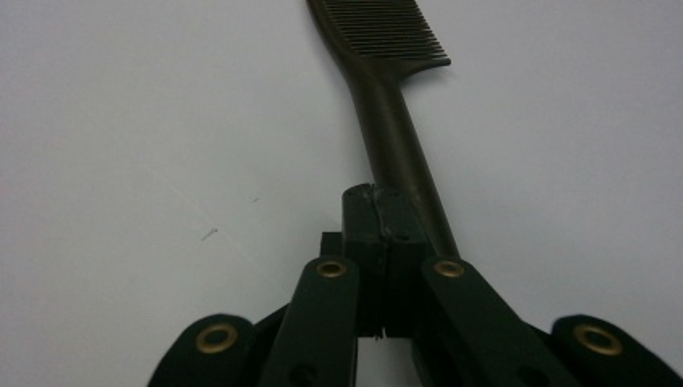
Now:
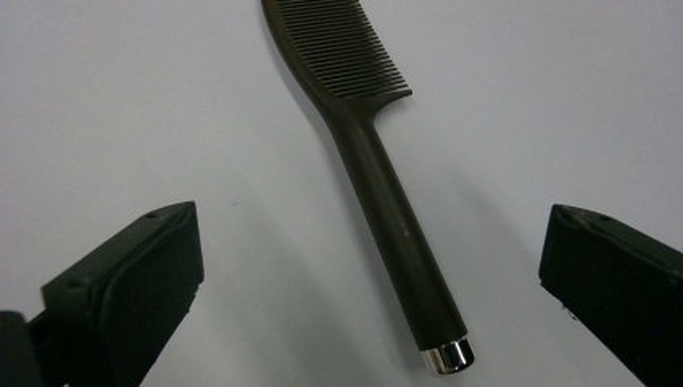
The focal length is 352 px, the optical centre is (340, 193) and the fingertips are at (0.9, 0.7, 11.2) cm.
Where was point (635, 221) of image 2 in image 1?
out of view
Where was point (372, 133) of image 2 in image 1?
[395, 92]
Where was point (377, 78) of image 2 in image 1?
[412, 45]
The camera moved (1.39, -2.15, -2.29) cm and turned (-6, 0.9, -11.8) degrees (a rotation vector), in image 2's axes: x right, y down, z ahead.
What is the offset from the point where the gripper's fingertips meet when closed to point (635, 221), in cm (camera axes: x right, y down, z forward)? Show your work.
Same point in image 1: out of view, so can't triangulate
Estimated depth ≈ 16.7 cm
Right of the camera ≈ 14.2 cm
Down from the camera ≈ 1.4 cm
Offset = (right, down, depth) − fingertips = (14.2, 1.4, 16.7) − (0.9, 0.7, 11.2) = (13.3, 0.7, 5.5) cm
Would closing now pinch that exact spot? no
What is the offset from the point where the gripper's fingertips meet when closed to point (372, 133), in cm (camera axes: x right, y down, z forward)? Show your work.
Same point in image 1: (395, 92)
Lens distortion: small
Corrected for the turn = (395, 92) rotated by (6, -0.9, 11.8) degrees = (415, 65)
Shift in y = 65 − 133 = -68 px
Pixels from centre = 65 − 193 = -128 px
Depth = (focal length × move down − pixels from centre × move ahead) / shift = (352 × (-2.15) − (-128) × (-2.29)) / (-68) = (-756.8 − 293.12) / (-68) = -1049.92 / (-68) = 15.4 cm
Right of the camera = (x − centre x) × depth / focal length = (372 − 340) × 15.4 / 352 = 1.4 cm
Down from the camera = (y − centre y) × depth / focal length = (133 − 193) × 15.4 / 352 = -2.6 cm
Offset = (right, down, depth) − fingertips = (1.4, -2.6, 15.4) − (0.9, 0.7, 11.2) = (0.5, -3.3, 4.2) cm
Would closing now pinch that exact spot? no
